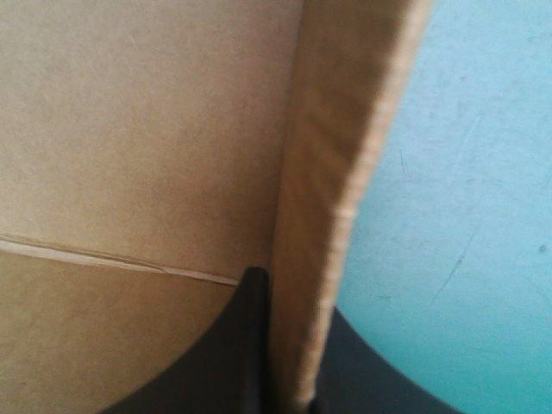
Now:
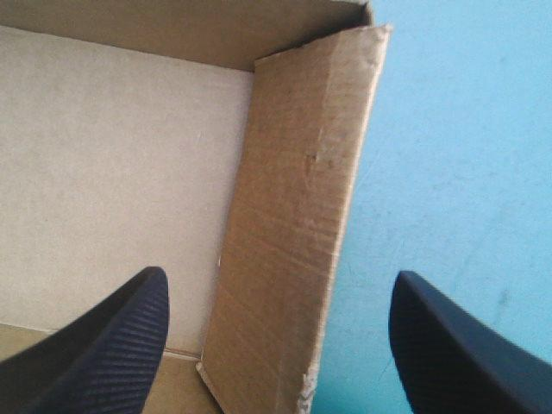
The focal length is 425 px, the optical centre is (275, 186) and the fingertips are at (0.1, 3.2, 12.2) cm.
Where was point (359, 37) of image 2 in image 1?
out of view
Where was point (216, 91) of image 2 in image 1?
out of view
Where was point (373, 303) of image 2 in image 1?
[431, 203]
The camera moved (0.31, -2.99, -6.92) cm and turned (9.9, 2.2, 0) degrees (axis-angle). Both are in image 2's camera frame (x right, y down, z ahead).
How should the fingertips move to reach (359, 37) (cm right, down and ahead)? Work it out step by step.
Same point in image 1: out of view, so can't triangulate
Depth by eye ≈ 15.3 cm
Right of the camera = (x - centre x) × depth / focal length = (359 - 275) × 15.3 / 425 = 3.0 cm
Down from the camera = (y - centre y) × depth / focal length = (37 - 186) × 15.3 / 425 = -5.4 cm
From the fingertips = (right, down, depth) - fingertips = (3.0, -5.4, 15.3) - (0.1, 3.2, 12.2) = (2.9, -8.6, 3.1) cm
Would the fingertips close on that exact spot? no
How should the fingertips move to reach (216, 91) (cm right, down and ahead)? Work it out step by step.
Same point in image 1: out of view, so can't triangulate
Depth by eye ≈ 25.0 cm
Right of the camera = (x - centre x) × depth / focal length = (216 - 275) × 25.0 / 425 = -3.5 cm
Down from the camera = (y - centre y) × depth / focal length = (91 - 186) × 25.0 / 425 = -5.6 cm
From the fingertips = (right, down, depth) - fingertips = (-3.5, -5.6, 25.0) - (0.1, 3.2, 12.2) = (-3.6, -8.8, 12.8) cm
Would the fingertips close on that exact spot? no
